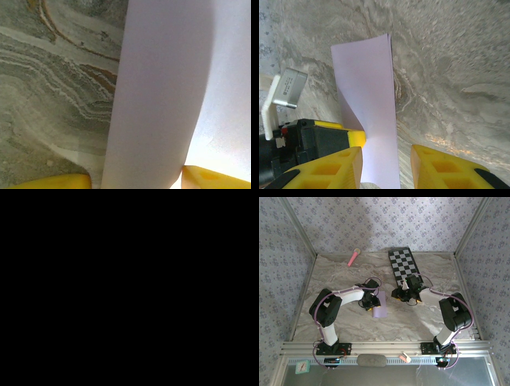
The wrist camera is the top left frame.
to point at the paper at (168,74) how must the gripper move in left right and up down
Reply in plain English.
Answer:
To face the paper at (168,74) head-on, the hand should translate 0.5 inches to the right and 1.8 inches up.
